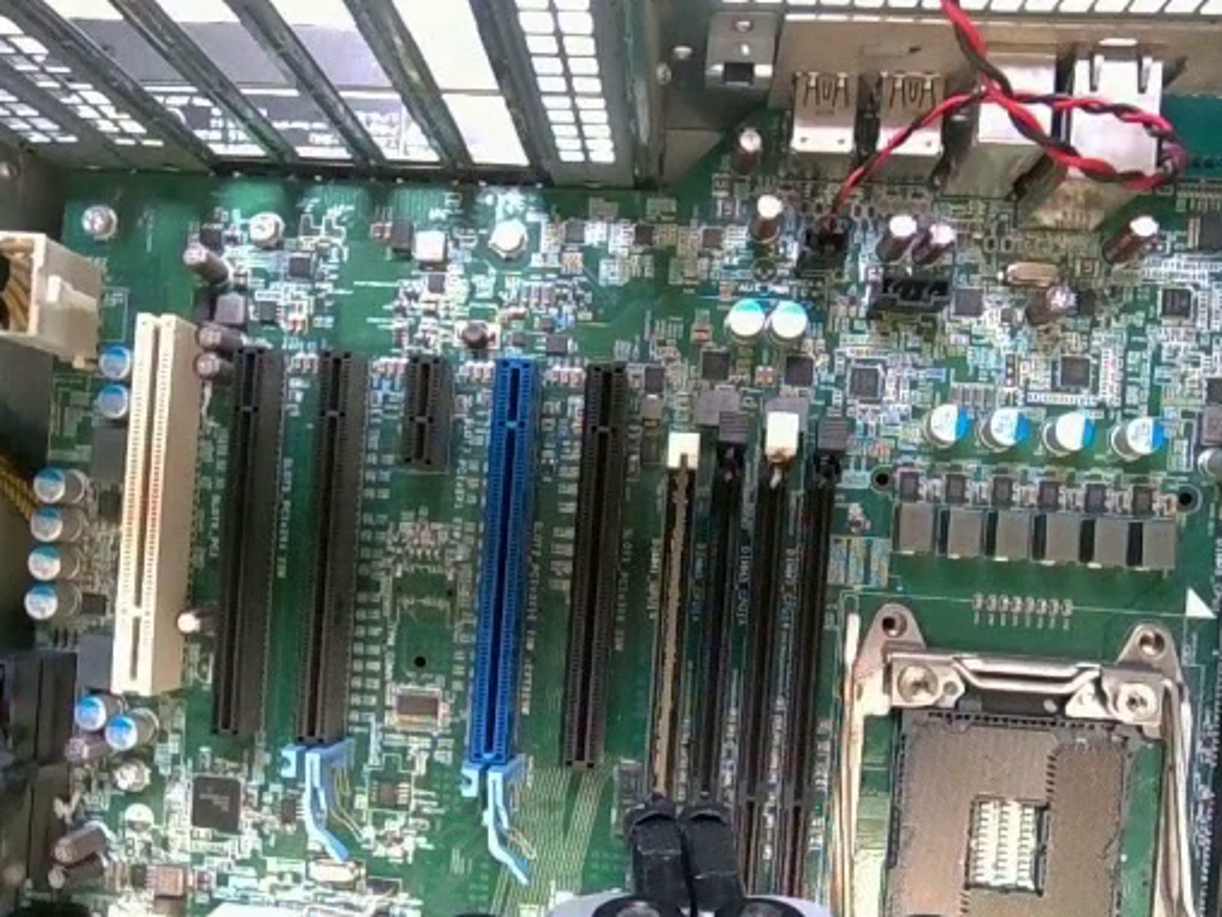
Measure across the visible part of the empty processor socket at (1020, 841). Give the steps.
True span ≈ 4.7 cm
Endpoints: (898, 831), (1116, 850)
Span in pixels = √((1116 − 898)² + (850 − 831)²) = 219 px
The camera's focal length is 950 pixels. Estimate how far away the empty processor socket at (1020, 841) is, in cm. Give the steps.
Depth = focal length × true span / span in pixels = 950 × 4.7 / 219 = 20.4 cm
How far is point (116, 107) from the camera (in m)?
0.19
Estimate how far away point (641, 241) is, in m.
0.22
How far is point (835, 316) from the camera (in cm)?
21.3
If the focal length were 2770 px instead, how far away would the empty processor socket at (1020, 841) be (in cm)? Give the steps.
Depth = focal length × true span / span in pixels = 2770 × 4.7 / 219 = 59.4 cm
